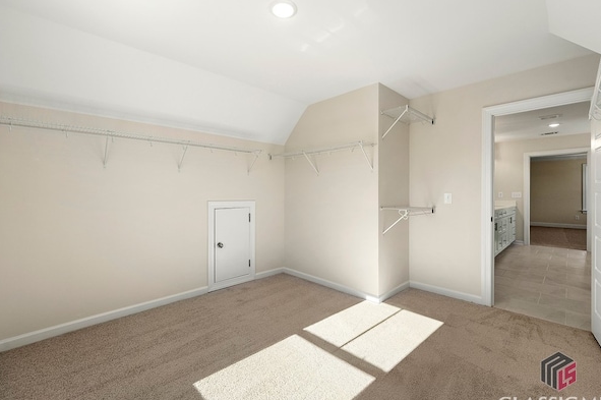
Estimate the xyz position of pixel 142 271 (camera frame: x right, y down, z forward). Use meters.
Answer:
(-1.64, 0.74, 2.98)

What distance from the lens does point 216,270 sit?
3.59m

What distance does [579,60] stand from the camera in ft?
8.47

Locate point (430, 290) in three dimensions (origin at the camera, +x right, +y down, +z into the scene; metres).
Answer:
(1.58, 1.10, 3.50)

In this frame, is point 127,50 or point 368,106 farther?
point 368,106

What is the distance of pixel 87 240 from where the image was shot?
2.63 meters

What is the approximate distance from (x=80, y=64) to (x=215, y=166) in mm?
1588

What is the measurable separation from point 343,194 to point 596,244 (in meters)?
2.27

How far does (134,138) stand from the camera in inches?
114

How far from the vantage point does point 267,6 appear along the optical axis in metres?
1.90

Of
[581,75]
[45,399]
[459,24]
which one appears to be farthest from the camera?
[581,75]

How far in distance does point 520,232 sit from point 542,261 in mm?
1726

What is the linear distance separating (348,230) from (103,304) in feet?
8.69

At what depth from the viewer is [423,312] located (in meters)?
2.91

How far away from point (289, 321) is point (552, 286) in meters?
3.41

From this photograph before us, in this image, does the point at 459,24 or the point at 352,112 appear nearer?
the point at 459,24

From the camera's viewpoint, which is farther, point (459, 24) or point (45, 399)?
point (459, 24)

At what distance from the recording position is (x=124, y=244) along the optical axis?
285 cm

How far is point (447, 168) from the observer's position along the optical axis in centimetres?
336

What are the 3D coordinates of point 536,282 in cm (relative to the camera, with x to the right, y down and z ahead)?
(312, 109, 381)

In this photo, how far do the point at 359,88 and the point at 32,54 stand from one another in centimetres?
296

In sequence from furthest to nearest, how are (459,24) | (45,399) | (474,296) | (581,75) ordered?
(474,296)
(581,75)
(459,24)
(45,399)

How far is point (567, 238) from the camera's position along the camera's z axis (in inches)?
276
